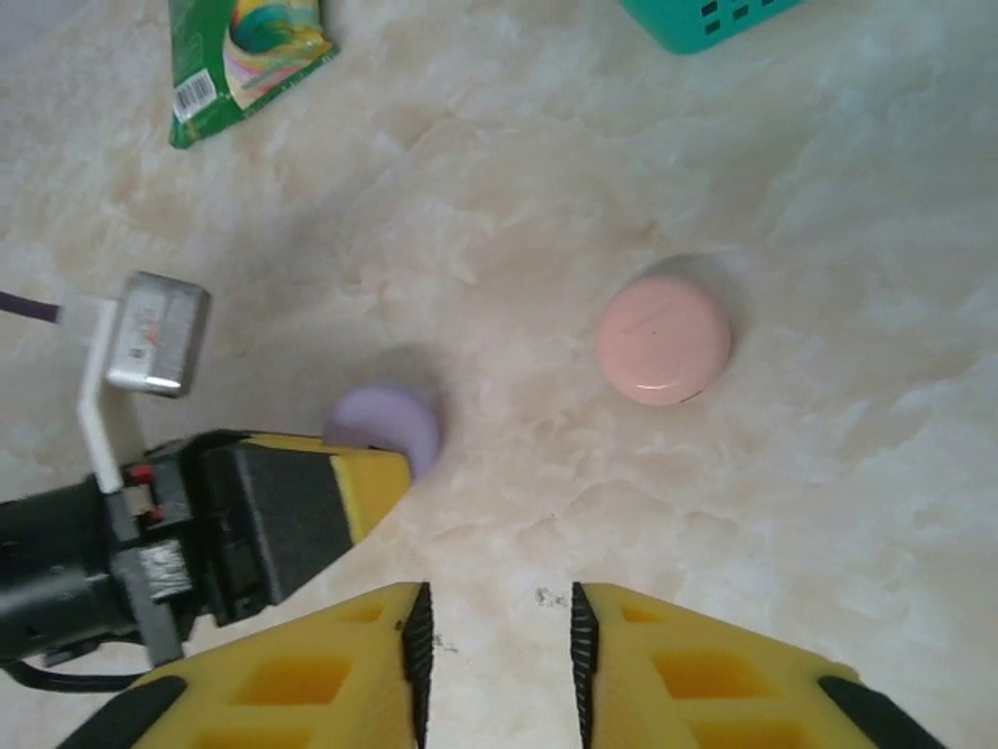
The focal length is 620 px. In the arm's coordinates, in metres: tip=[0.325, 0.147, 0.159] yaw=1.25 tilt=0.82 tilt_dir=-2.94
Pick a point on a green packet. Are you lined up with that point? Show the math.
Green packet: at (240, 50)
Going straight down, the gripper lands at: (696, 562)
Gap right in the picture ≈ -0.235 m
Gap up in the picture ≈ 0.292 m
Picture right, in the arm's axes = (cos(yaw), sin(yaw)) = (cos(1.25), sin(1.25)) = (0.315, 0.949)
Picture up, in the arm's axes = (-sin(yaw), cos(yaw)) = (-0.949, 0.315)
Move = gap right · picture right + gap up · picture up = -0.235 · (0.315, 0.949) + 0.292 · (-0.949, 0.315) = (-0.351, -0.131) m
Goal = tip + move = (0.325, 0.147) + (-0.351, -0.131) = (-0.026, 0.016) m
Length of the move = √((-0.351)² + (-0.131)²) = 0.375 m
Lined up (within 0.02 m)? 0.375 ≥ 0.02, so no
